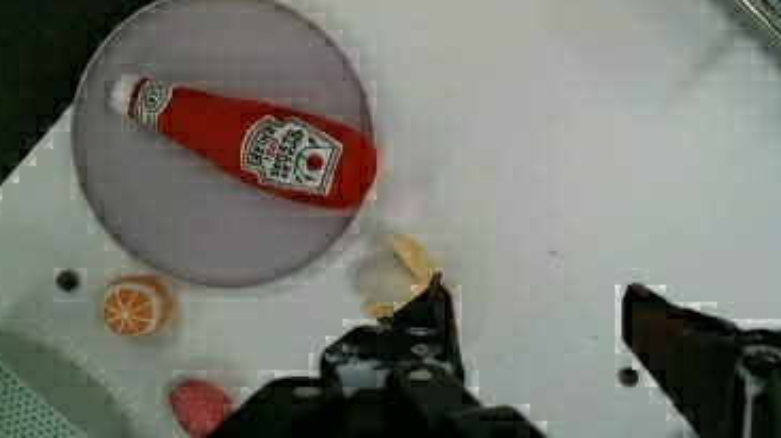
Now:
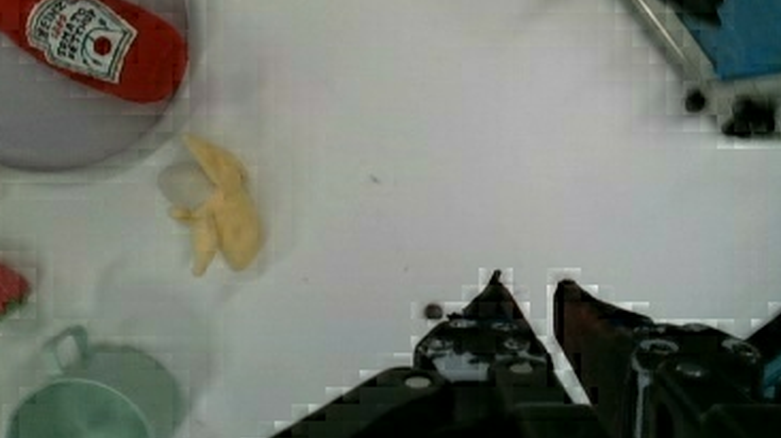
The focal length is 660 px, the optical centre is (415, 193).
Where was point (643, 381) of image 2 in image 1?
on the gripper
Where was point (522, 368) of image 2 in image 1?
on the gripper
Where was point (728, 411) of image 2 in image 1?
on the gripper
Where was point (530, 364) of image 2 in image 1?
on the gripper
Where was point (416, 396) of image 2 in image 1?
on the gripper
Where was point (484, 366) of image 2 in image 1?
on the gripper
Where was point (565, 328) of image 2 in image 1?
on the gripper
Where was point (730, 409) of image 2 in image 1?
on the gripper
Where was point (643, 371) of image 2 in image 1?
on the gripper
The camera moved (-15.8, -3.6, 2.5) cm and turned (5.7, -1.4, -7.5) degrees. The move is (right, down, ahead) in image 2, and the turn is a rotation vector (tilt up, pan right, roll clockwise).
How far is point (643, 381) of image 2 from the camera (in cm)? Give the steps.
Match in image 1: it moves with the camera, so can't triangulate
Depth ≈ 12.3 cm
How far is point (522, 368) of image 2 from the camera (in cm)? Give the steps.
Match in image 1: it moves with the camera, so can't triangulate
Depth ≈ 11.4 cm
